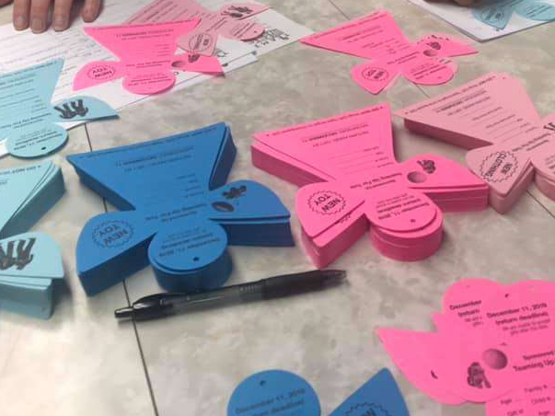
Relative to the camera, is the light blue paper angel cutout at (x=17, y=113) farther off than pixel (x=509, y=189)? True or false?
true
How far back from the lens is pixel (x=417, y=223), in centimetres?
roughly 58.4 centimetres
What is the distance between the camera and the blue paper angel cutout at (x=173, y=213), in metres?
roughly 0.597 metres
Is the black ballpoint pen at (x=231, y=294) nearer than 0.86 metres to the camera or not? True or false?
true
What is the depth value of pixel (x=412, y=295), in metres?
roughly 0.563 metres
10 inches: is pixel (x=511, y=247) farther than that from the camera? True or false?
true
